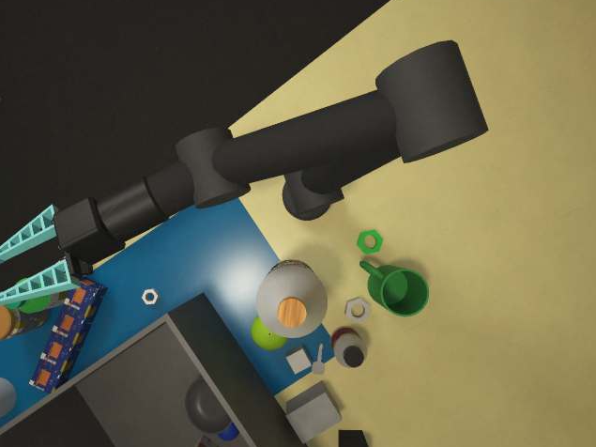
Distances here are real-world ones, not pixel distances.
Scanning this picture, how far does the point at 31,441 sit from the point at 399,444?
0.592 metres

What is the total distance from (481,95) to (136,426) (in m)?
0.854

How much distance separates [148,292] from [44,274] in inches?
11.59

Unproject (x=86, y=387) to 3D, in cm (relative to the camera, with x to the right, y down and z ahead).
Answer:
(-38.6, 29.9, 71.5)

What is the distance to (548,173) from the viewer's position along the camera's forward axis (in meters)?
0.752

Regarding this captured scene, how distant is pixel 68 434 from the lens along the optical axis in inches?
24.75

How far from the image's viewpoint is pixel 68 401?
67.4cm

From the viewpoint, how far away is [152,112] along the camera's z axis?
164.7cm

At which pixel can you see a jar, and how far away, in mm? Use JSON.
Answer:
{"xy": [7, 322], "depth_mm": 614}

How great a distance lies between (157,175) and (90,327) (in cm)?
43.0

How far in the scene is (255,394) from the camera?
63.3 centimetres

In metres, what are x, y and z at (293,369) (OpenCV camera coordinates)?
(-0.009, 0.249, 0.695)

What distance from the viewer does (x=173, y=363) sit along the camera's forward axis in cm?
72.0

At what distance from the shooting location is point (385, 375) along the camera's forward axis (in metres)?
0.730

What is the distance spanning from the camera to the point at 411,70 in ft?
1.044
